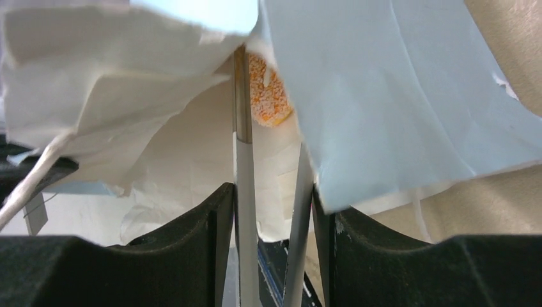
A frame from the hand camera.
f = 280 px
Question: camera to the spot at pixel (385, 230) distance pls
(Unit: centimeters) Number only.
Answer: 8.2

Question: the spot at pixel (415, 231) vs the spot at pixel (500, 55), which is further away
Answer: spot at pixel (415, 231)

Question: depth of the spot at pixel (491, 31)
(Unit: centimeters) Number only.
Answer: 13.6

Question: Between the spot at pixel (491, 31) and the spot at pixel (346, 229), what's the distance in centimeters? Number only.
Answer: 13.3

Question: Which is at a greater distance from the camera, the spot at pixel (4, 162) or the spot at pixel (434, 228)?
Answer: spot at pixel (434, 228)

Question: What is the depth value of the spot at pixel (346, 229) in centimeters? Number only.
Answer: 8.3

